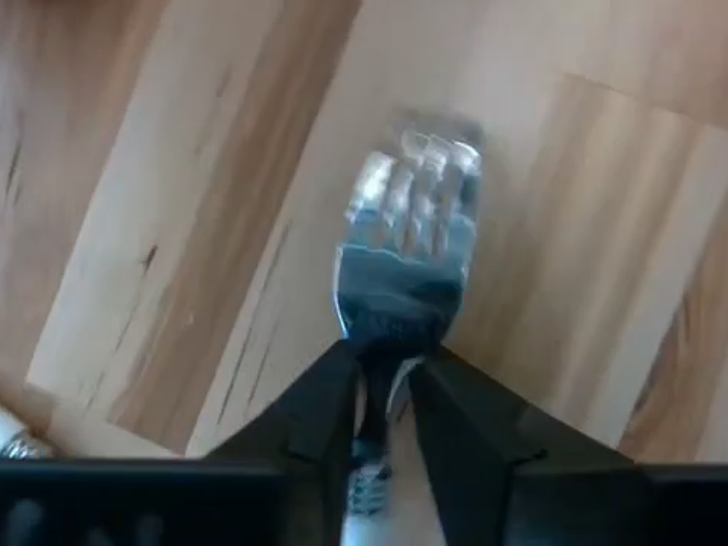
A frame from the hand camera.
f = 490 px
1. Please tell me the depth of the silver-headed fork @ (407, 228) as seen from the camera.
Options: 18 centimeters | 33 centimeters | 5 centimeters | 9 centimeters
9 centimeters
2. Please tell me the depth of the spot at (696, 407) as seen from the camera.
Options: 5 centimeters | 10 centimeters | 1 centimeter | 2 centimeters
10 centimeters
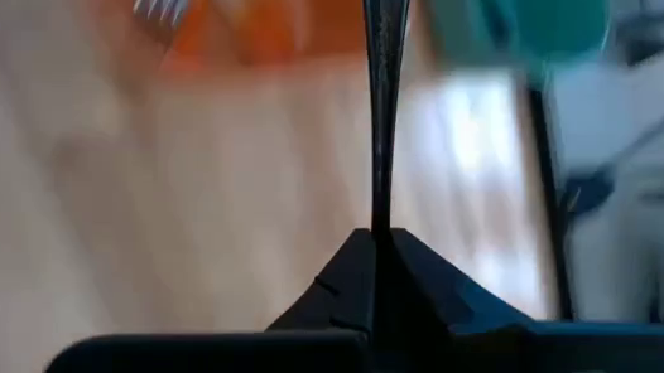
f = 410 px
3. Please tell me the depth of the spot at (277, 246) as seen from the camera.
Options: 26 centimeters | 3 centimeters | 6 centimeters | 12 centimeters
26 centimeters
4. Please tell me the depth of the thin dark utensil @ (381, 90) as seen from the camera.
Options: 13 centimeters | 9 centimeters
9 centimeters
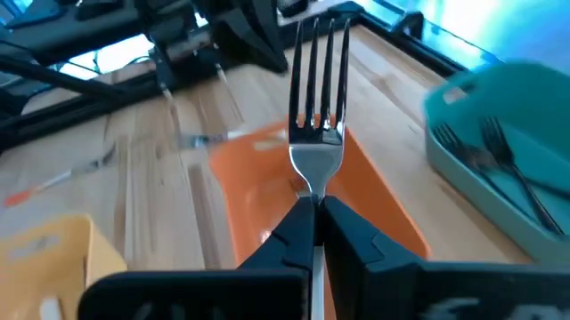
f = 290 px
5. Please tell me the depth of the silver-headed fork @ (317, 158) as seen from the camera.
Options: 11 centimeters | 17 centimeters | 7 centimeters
11 centimeters
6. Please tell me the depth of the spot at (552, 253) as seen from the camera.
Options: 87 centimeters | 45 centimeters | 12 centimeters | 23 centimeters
23 centimeters
